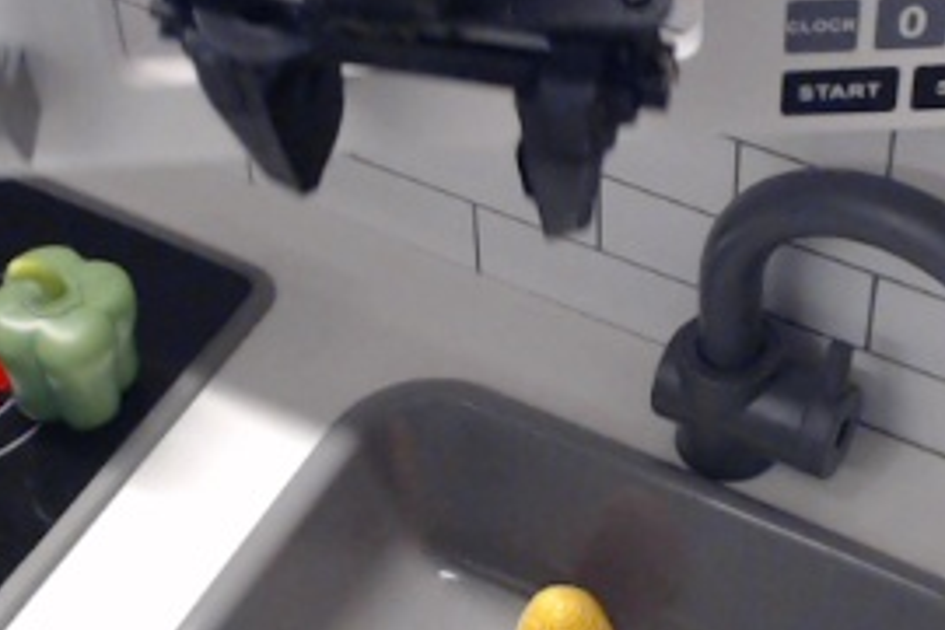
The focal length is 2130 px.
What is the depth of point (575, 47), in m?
0.386
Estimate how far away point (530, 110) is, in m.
0.389
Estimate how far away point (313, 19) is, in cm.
40.5
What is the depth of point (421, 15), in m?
0.378
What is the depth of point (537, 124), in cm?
39.2
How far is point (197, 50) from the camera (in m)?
0.401
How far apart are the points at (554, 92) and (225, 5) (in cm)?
6.6
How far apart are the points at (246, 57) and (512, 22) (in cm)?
5.6
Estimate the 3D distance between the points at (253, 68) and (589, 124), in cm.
6.5
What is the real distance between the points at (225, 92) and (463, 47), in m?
0.049
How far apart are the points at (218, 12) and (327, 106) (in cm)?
4.8
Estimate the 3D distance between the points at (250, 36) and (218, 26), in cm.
0.6
